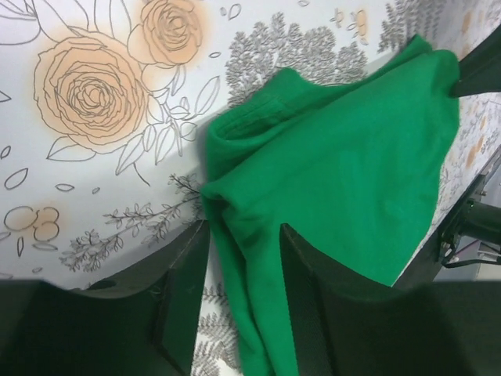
Which direction, left or right, aligns the end effector with the green cloth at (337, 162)?
[1] left
[2] right

2

How far must the jaws travel forward to reach the level of the green cloth?
[1] 0.095 m
[2] 0.149 m
[3] 0.061 m

3

